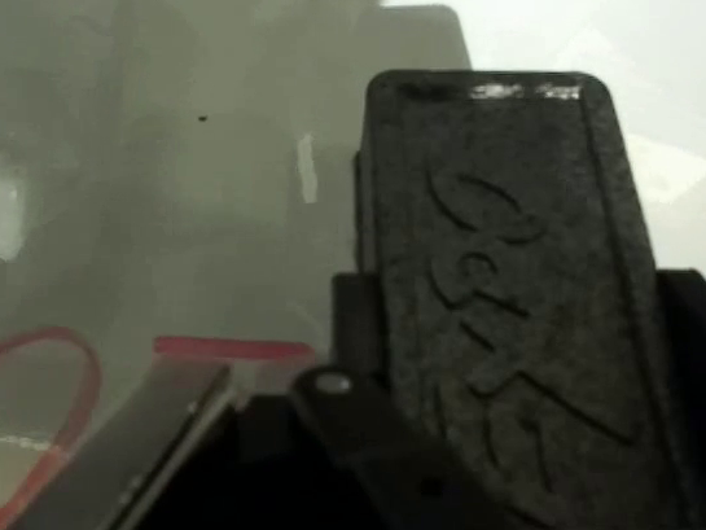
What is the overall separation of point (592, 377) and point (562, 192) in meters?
0.037

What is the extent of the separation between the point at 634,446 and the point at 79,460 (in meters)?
0.079

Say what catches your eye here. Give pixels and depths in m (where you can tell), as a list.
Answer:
- red writing (86, 388)
- duster (521, 285): 0.156 m

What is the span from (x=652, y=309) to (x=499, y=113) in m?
0.048

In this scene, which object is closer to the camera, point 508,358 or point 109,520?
point 109,520

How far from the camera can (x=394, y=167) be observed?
167 mm

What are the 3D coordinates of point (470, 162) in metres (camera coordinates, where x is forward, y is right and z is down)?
(0.170, 0.021, -0.018)

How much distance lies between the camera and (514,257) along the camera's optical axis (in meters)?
0.159

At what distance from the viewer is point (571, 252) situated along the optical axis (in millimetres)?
160

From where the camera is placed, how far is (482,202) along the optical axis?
16.5 cm

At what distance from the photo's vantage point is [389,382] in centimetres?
14.4

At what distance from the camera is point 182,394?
118 millimetres

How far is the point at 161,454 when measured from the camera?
107mm

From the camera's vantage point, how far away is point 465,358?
147mm

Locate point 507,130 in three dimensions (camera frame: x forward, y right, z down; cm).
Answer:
(17.6, 2.9, -2.5)

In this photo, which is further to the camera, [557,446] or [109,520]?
[557,446]

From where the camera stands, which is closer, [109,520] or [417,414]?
[109,520]

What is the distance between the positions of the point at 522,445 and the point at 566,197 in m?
0.049
